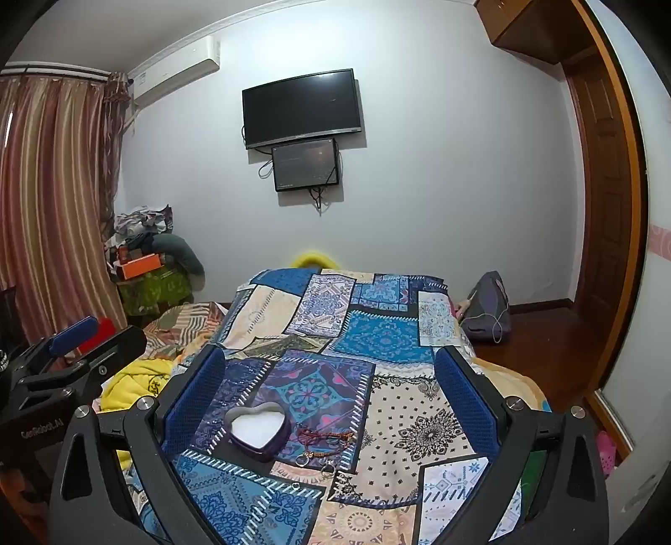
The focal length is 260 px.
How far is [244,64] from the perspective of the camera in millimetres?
1314

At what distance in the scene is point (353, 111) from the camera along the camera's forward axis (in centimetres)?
130.2

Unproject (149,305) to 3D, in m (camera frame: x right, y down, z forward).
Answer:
(-1.208, 0.192, 1.466)

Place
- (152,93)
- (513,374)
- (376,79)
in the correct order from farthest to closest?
(152,93) > (376,79) > (513,374)

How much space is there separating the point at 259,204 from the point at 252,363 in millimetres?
1332

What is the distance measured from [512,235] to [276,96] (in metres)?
1.81

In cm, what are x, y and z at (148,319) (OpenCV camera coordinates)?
(-127.4, 30.3, 152.0)

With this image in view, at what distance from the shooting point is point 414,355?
1.993ft

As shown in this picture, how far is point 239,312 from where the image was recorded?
2.666 feet

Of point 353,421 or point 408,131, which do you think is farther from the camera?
point 408,131

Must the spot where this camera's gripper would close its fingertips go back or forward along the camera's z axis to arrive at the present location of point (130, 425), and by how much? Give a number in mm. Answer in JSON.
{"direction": "back", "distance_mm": 74}

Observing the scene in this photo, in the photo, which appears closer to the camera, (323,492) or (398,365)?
(323,492)

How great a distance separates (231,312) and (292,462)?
0.60m

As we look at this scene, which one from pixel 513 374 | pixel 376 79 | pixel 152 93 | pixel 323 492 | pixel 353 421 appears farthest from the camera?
pixel 152 93

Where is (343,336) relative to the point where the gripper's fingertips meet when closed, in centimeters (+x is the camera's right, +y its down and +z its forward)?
(4.6, 13.4, 60.1)

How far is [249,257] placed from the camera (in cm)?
176.3

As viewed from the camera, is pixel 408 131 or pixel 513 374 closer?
pixel 513 374

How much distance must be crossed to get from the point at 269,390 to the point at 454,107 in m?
1.77

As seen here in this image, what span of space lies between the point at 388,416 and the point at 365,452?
79mm

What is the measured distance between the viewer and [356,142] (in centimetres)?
142.2

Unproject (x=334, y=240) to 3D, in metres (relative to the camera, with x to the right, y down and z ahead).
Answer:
(0.048, -0.237, 1.641)

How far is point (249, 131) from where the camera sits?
1.41m

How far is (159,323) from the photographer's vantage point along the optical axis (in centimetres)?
114.7

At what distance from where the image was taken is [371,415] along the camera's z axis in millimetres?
380

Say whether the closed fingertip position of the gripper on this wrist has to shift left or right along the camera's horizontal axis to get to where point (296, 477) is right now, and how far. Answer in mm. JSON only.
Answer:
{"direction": "left", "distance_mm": 42}

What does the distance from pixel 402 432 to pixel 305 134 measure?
153.7 centimetres

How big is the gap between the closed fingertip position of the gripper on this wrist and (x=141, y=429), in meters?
0.10
